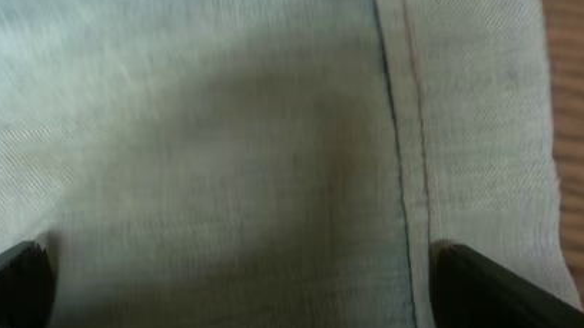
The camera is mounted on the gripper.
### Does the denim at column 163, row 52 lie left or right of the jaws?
left

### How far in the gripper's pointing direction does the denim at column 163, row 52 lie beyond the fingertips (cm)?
3.5

